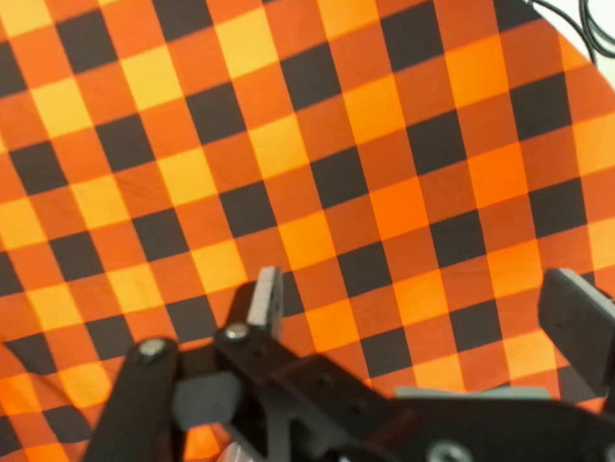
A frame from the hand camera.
<question>Need to know if the point at (148, 260) is further from the camera than the point at (579, 297).</question>
<answer>Yes</answer>
<question>What depth would a depth sensor at the camera report for the point at (54, 24) in centimeters? No need to be exact.</question>
<answer>37</answer>
<question>camera to the point at (498, 443) longer than camera to the point at (9, 414)?</question>
<answer>No</answer>
<question>What's the as-the-crow-flies distance from the point at (148, 260) to the point at (358, 348) in centimeters? No need to be exact.</question>
<answer>20</answer>
<question>Is the point at (358, 348) nearer than 70 centimeters to the camera or not?</question>
<answer>Yes</answer>
<question>What depth would a depth sensor at the camera report for the point at (435, 169) in centimeters? No need to be exact.</question>
<answer>37</answer>
<question>What's the 3D distance the point at (579, 297) to the point at (54, 24) in centimeters? No need to be exact.</question>
<answer>41</answer>
